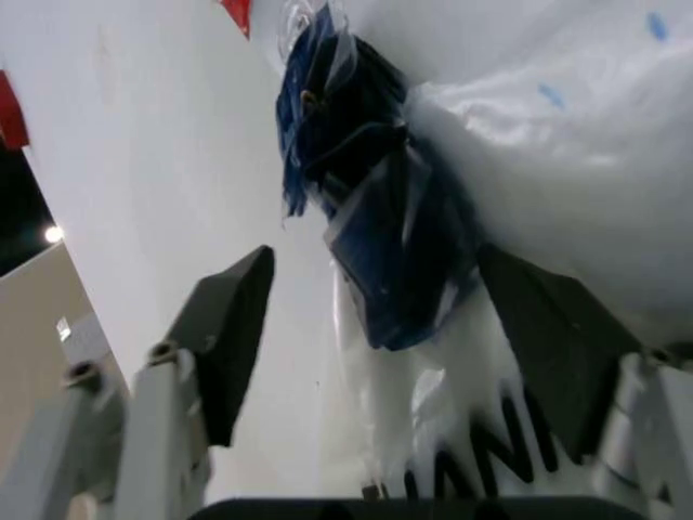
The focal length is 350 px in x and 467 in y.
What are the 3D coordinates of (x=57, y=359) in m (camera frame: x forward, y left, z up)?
(1.738, 1.426, -0.367)

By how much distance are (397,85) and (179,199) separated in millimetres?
250

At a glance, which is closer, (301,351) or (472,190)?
(472,190)

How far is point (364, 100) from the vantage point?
0.125 m

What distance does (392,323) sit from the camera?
124mm

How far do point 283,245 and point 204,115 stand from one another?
3.78 inches

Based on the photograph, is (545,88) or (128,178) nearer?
(545,88)

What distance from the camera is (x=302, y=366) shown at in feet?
0.797

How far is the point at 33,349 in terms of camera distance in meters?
1.714

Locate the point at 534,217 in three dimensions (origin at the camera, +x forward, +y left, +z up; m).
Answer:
(0.102, -0.055, 0.010)

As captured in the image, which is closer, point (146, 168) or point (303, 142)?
point (303, 142)

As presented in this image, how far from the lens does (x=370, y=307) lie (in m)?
0.125

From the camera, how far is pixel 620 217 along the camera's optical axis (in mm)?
84

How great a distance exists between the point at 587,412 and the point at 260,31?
0.607ft

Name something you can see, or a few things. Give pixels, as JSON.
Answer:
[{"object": "bunched blue-and-clear handles", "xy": [375, 229]}]

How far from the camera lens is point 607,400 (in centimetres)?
7.9

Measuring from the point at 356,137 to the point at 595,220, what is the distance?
0.233 ft

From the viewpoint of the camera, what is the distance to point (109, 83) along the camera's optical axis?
0.357 metres
